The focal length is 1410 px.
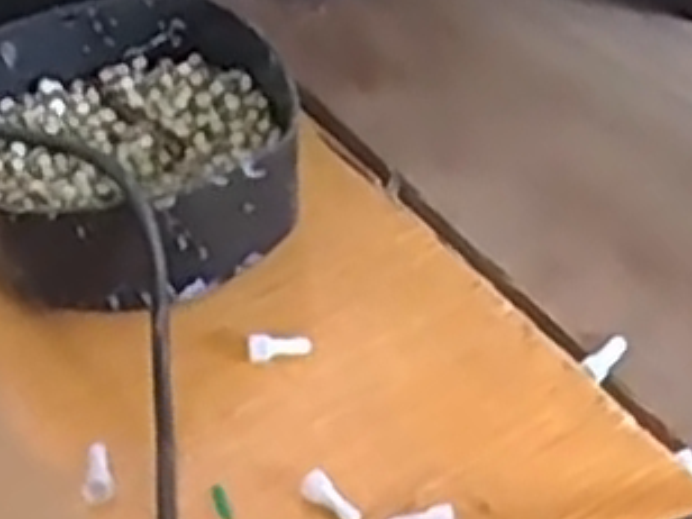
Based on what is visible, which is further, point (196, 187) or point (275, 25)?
point (275, 25)

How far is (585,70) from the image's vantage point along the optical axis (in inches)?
22.91

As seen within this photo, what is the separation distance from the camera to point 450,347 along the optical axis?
18.45 inches

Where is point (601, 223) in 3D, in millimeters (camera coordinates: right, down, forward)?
(93, -13, 512)

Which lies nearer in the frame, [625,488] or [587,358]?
[625,488]

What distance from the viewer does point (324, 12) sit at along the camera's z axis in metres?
0.621

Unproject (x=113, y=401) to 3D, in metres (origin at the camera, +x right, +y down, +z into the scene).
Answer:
(-0.075, 0.045, 0.451)

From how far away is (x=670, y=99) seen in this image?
1.850 ft

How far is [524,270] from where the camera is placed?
19.51 inches

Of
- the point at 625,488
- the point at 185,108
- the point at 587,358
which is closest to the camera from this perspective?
the point at 625,488

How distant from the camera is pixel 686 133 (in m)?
0.548

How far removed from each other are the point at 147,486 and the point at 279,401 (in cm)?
5.2

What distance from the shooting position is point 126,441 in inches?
17.19

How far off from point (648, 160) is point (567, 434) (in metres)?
0.145

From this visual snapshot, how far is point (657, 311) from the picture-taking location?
47.9cm

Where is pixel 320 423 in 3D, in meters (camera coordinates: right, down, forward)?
(-0.008, 0.052, 0.442)

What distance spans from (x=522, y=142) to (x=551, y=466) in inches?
6.46

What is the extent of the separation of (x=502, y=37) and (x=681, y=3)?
0.256 ft

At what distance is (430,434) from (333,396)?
3.4 centimetres

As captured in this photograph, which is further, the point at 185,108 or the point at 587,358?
the point at 185,108

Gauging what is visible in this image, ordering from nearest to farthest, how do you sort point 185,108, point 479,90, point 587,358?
1. point 587,358
2. point 185,108
3. point 479,90

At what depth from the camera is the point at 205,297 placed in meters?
0.486

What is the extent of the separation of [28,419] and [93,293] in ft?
0.155
